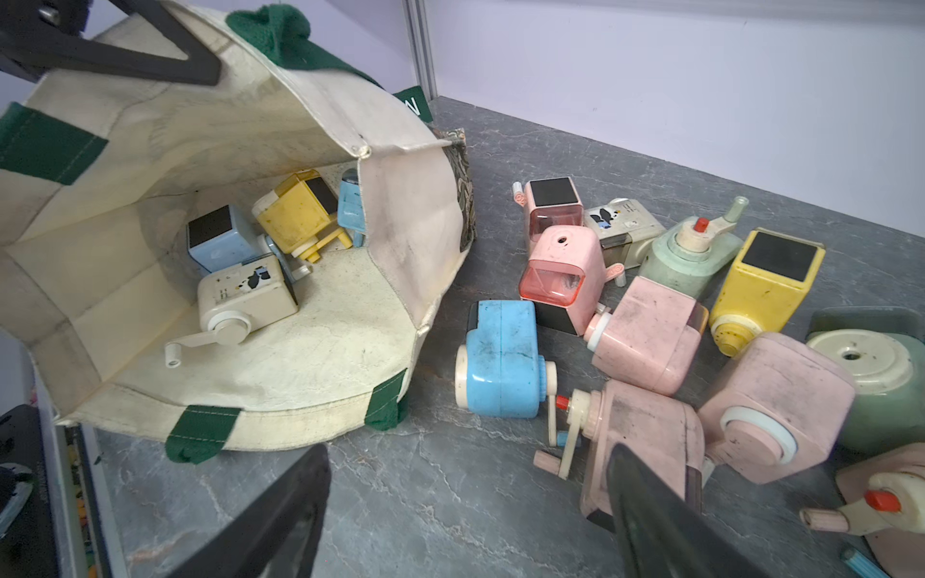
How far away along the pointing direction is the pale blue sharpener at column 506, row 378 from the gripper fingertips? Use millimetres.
That'd be 125 mm.
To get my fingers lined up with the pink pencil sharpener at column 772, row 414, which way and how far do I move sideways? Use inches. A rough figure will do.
7 in to the right, roughly.
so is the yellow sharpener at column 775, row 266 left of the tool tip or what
no
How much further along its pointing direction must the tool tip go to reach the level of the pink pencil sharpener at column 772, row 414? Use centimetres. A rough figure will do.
Close to 7 cm.
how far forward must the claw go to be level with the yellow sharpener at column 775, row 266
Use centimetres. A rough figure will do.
Roughly 16 cm ahead of the tips.
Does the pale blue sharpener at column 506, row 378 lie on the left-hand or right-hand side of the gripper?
Right!
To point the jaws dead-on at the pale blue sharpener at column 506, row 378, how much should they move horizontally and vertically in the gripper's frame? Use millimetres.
It's 30 mm to the right and 80 mm down.
